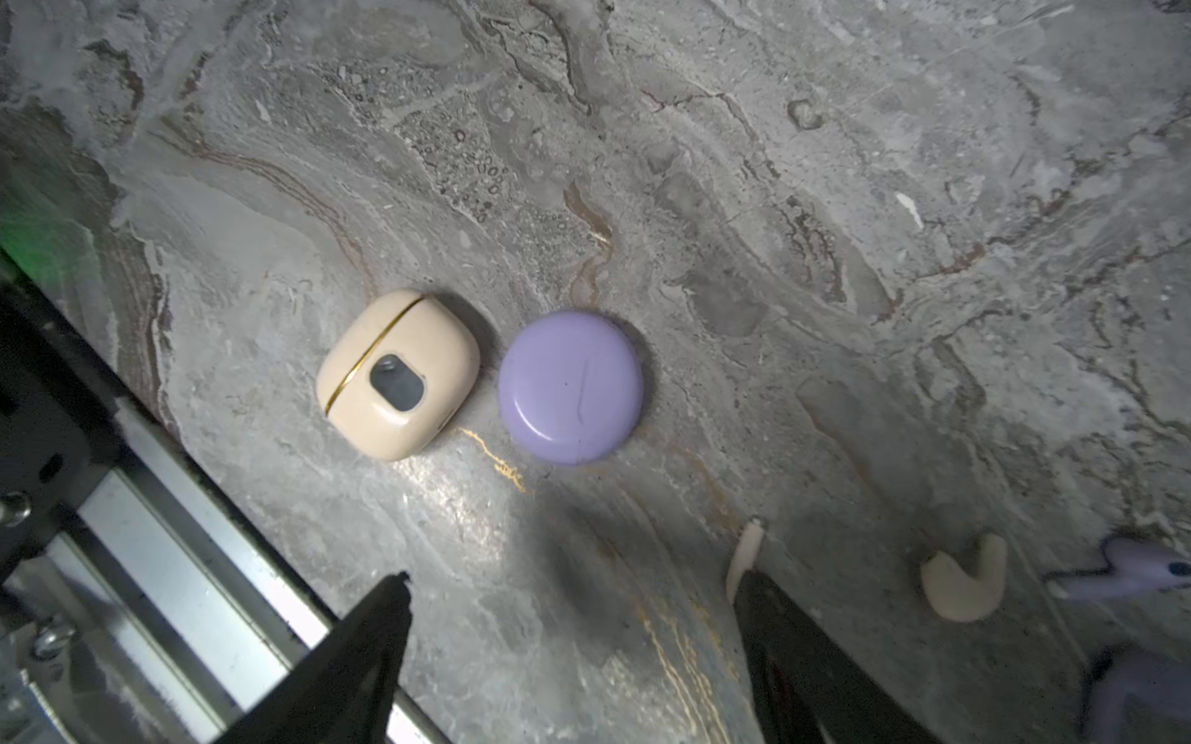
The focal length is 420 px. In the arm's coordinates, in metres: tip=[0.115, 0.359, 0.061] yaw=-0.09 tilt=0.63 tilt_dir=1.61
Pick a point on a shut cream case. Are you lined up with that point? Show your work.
Shut cream case: at (399, 374)
Going straight down, the gripper lands at: (584, 539)
Gap right in the picture ~ -0.059 m
Gap up in the picture ~ 0.054 m
Picture right, in the arm's axes = (cos(yaw), sin(yaw)) = (cos(-0.09), sin(-0.09)) = (0.996, -0.090)
Picture up, in the arm's axes = (-sin(yaw), cos(yaw)) = (0.090, 0.996)
Move = gap right * picture right + gap up * picture up = -0.059 * (0.996, -0.090) + 0.054 * (0.090, 0.996) = (-0.054, 0.059) m
New position = tip + move = (0.115, 0.359) + (-0.054, 0.059) = (0.061, 0.418) m
Distance to move = sqrt((-0.054)**2 + 0.059**2) = 0.080 m
Lined up (within 0.02 m)? 0.080 >= 0.02, so no
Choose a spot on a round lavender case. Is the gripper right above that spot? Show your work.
Round lavender case: at (571, 386)
Going straight down, the gripper lands at: (584, 539)
Gap right in the picture ~ -0.002 m
Gap up in the picture ~ 0.049 m
Picture right, in the arm's axes = (cos(yaw), sin(yaw)) = (cos(-0.09), sin(-0.09)) = (0.996, -0.090)
Picture up, in the arm's axes = (-sin(yaw), cos(yaw)) = (0.090, 0.996)
Move = gap right * picture right + gap up * picture up = -0.002 * (0.996, -0.090) + 0.049 * (0.090, 0.996) = (0.002, 0.049) m
New position = tip + move = (0.115, 0.359) + (0.002, 0.049) = (0.117, 0.408) m
Distance to move = sqrt(0.002**2 + 0.049**2) = 0.049 m
Lined up (within 0.02 m)? 0.049 >= 0.02, so no
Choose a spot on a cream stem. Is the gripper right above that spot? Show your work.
Cream stem: at (745, 553)
Going straight down, the gripper lands at: (584, 539)
Gap right in the picture ~ 0.054 m
Gap up in the picture ~ -0.003 m
Picture right, in the arm's axes = (cos(yaw), sin(yaw)) = (cos(-0.09), sin(-0.09)) = (0.996, -0.090)
Picture up, in the arm's axes = (-sin(yaw), cos(yaw)) = (0.090, 0.996)
Move = gap right * picture right + gap up * picture up = 0.054 * (0.996, -0.090) + (-0.003) * (0.090, 0.996) = (0.054, -0.008) m
New position = tip + move = (0.115, 0.359) + (0.054, -0.008) = (0.169, 0.351) m
Distance to move = sqrt(0.054**2 + (-0.008)**2) = 0.055 m
Lined up (within 0.02 m)? 0.055 >= 0.02, so no
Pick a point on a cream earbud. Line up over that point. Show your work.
Cream earbud: at (963, 583)
Going straight down, the gripper lands at: (584, 539)
Gap right in the picture ~ 0.114 m
Gap up in the picture ~ -0.008 m
Picture right, in the arm's axes = (cos(yaw), sin(yaw)) = (cos(-0.09), sin(-0.09)) = (0.996, -0.090)
Picture up, in the arm's axes = (-sin(yaw), cos(yaw)) = (0.090, 0.996)
Move = gap right * picture right + gap up * picture up = 0.114 * (0.996, -0.090) + (-0.008) * (0.090, 0.996) = (0.113, -0.018) m
New position = tip + move = (0.115, 0.359) + (0.113, -0.018) = (0.228, 0.341) m
Distance to move = sqrt(0.113**2 + (-0.018)**2) = 0.114 m
Lined up before the move (within 0.02 m)? 0.114 >= 0.02, so no
